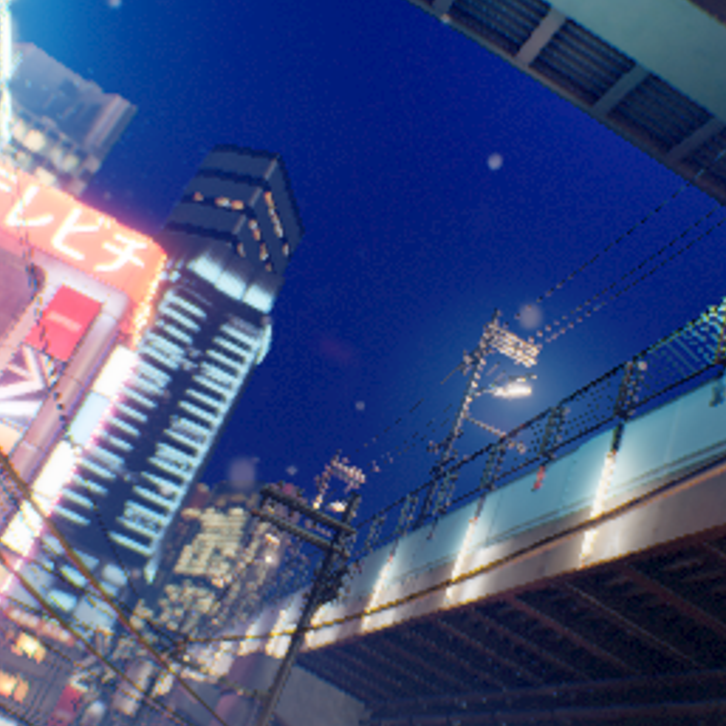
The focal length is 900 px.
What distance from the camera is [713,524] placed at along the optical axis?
1110 centimetres

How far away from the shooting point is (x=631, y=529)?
12880 millimetres

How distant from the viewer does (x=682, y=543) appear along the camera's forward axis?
1180 centimetres

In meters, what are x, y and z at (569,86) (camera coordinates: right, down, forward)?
(6.00, -7.88, 25.82)

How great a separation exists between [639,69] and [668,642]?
15.6m

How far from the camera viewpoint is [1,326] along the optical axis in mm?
53082

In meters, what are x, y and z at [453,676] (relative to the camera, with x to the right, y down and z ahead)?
(2.36, 7.96, 22.53)

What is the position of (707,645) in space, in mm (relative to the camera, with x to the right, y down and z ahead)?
(5868, 4798, 14871)

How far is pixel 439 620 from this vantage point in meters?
19.2

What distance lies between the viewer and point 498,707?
21.5 meters

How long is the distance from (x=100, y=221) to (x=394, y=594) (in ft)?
138

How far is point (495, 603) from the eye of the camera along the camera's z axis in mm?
17967

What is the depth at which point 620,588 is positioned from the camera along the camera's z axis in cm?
1480

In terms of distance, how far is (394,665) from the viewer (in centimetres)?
2407
